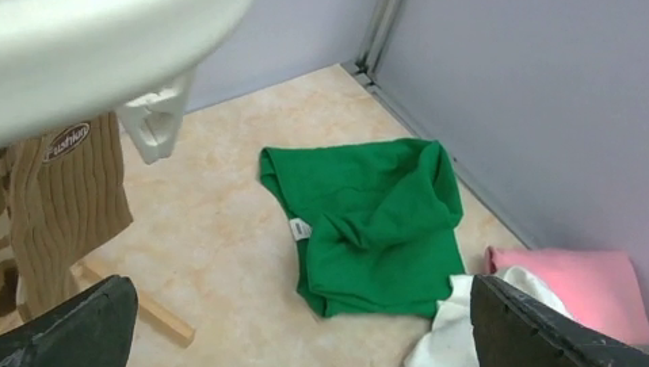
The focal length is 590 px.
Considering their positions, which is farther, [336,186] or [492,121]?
[492,121]

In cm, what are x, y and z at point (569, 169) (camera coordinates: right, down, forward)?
(31.3, -1.7, 76.1)

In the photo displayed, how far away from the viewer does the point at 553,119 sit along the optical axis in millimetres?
756

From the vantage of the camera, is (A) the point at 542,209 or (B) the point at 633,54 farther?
(A) the point at 542,209

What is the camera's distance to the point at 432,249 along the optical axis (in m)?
0.676

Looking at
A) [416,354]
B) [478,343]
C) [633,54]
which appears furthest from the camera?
[633,54]

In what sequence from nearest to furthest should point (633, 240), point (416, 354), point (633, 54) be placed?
point (416, 354), point (633, 54), point (633, 240)

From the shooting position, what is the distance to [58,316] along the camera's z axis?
111 millimetres

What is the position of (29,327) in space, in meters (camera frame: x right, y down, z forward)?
(-0.055, 0.026, 0.104)

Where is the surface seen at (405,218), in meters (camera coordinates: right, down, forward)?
(0.086, 0.038, 0.632)

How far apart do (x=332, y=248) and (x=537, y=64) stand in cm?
35.6

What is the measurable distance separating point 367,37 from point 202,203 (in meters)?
0.410

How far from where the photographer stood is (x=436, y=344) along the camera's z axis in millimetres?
602

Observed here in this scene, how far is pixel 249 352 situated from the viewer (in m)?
0.574

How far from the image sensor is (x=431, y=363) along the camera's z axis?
586 millimetres

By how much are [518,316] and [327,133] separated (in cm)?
69.5

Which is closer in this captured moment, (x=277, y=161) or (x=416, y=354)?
(x=416, y=354)

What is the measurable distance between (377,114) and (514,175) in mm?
210

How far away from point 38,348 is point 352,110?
2.533 ft

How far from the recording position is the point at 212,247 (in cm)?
64.5

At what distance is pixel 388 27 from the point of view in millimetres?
906

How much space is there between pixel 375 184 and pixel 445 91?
22.8 cm

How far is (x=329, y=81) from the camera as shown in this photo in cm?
88.0
